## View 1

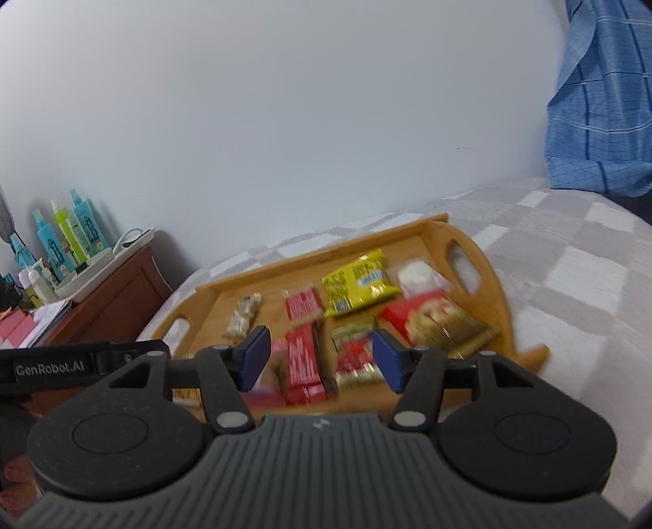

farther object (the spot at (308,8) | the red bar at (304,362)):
the spot at (308,8)
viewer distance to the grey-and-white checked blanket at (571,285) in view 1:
207 millimeters
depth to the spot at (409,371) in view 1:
89 millimeters
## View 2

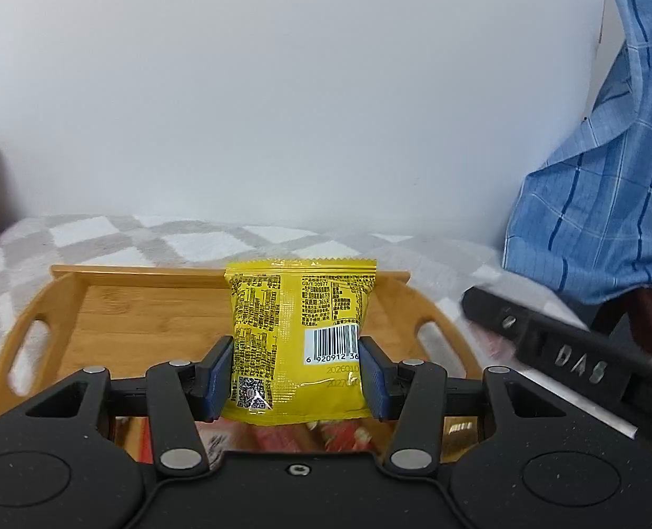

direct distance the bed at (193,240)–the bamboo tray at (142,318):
181 millimeters
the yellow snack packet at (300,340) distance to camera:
137 millimeters
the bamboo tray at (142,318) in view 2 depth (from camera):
314 millimeters
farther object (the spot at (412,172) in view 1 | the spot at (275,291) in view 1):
the spot at (412,172) in view 1
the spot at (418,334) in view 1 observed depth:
185 millimeters
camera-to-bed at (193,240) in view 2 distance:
477 millimeters
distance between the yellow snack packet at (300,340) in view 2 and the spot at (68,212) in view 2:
552 millimeters
